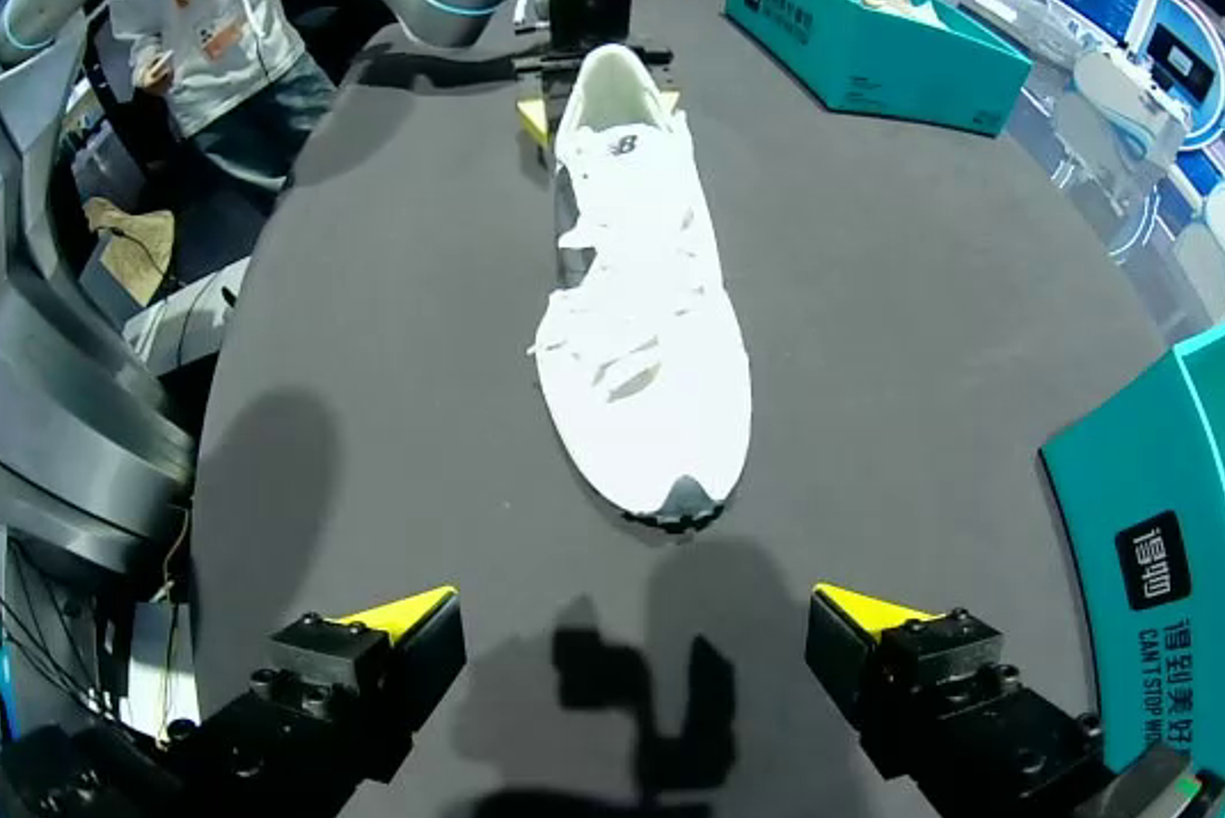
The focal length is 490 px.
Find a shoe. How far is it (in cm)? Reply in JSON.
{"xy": [639, 308], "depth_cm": 22.0}
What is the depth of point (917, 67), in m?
0.365
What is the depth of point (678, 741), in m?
0.199
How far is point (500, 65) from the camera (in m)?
0.480
